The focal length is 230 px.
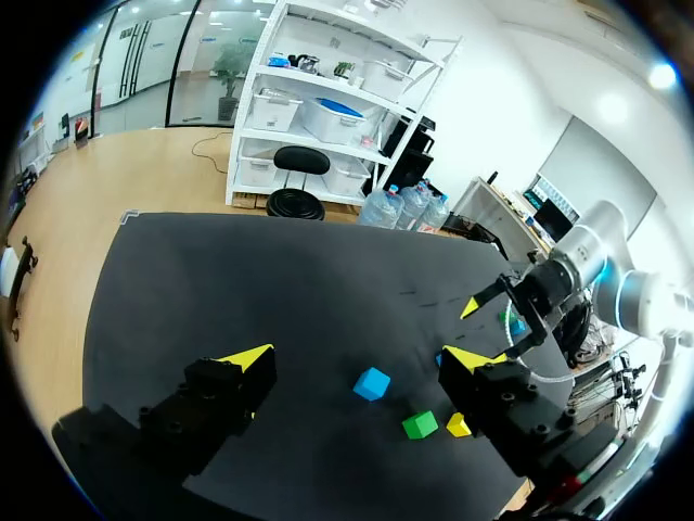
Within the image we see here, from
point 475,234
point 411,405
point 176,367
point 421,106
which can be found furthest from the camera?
point 475,234

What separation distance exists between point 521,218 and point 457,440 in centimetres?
263.6

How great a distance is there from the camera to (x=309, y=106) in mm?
1262

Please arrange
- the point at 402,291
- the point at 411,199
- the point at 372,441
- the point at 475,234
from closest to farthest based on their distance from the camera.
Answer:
the point at 372,441 < the point at 402,291 < the point at 411,199 < the point at 475,234

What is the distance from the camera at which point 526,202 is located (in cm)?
258.9

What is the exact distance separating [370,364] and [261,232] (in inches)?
10.94

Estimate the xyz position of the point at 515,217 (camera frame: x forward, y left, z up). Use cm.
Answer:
(211.8, -180.9, 54.6)

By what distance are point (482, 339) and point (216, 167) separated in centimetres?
222.2

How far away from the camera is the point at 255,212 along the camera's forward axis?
144.4cm

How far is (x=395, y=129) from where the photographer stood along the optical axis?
173.8 centimetres

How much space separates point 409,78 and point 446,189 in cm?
172.7

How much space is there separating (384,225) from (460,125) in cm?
152.7

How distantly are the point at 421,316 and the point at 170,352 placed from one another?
1.303 feet

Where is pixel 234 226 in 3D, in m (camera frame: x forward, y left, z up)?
(0.355, 0.214, 0.068)

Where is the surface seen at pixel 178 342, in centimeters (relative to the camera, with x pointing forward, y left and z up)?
(19.9, 21.4, -9.2)

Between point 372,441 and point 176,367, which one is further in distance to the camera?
point 372,441

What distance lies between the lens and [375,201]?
1.532 meters

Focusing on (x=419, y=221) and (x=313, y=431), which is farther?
(x=419, y=221)

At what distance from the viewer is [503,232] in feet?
9.429

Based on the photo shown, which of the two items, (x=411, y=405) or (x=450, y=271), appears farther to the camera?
(x=450, y=271)

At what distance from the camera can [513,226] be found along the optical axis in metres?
2.721

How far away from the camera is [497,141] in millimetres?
2093

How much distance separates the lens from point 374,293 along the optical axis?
0.389 metres
